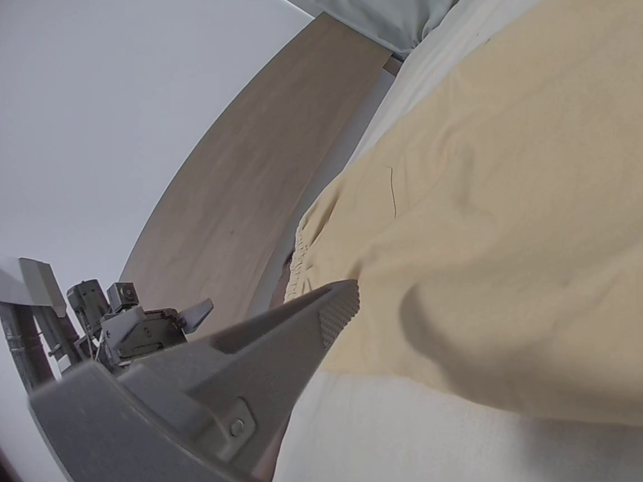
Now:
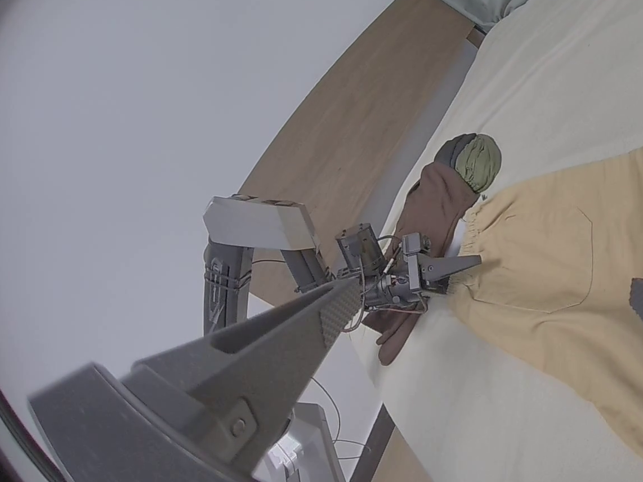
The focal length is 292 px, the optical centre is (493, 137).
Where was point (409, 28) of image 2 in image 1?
[314, 62]
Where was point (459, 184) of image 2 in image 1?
hidden
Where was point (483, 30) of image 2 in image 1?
[400, 58]
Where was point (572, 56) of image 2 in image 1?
[461, 54]
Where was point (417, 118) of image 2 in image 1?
[323, 164]
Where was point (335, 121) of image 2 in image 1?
[226, 174]
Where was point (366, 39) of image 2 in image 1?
[264, 77]
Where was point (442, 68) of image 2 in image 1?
[353, 103]
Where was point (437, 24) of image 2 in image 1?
[348, 55]
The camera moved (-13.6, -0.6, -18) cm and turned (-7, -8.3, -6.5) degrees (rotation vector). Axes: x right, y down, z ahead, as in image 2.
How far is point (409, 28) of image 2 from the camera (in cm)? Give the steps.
Match in image 1: (314, 62)
Lens distortion: too large to triangulate
Estimated depth ≈ 127.8 cm
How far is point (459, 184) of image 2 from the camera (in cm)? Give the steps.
Match in image 1: hidden, so can't triangulate
Estimated depth ≈ 58.5 cm
